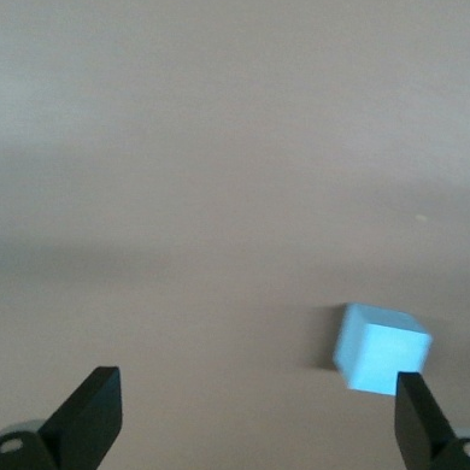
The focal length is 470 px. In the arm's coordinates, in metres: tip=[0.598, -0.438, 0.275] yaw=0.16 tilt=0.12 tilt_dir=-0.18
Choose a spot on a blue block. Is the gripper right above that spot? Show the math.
Blue block: pixel (385, 342)
Where the gripper would land: (244, 252)
Offset right in the picture: about 0.115 m
Offset up in the picture: about -0.072 m
Picture right, in the arm's axes = (cos(yaw), sin(yaw)) = (cos(0.16), sin(0.16)) = (0.987, 0.159)
Picture up, in the arm's axes = (-sin(yaw), cos(yaw)) = (-0.159, 0.987)
Move = offset right * picture right + offset up * picture up = 0.115 * (0.987, 0.159) + (-0.072) * (-0.159, 0.987) = (0.125, -0.053) m
Target = tip + move = (0.598, -0.438) + (0.125, -0.053) = (0.723, -0.491) m
Length of the move = sqrt(0.125^2 + (-0.053)^2) = 0.136 m
Lined up (within 0.02 m)? 0.136 >= 0.02, so no
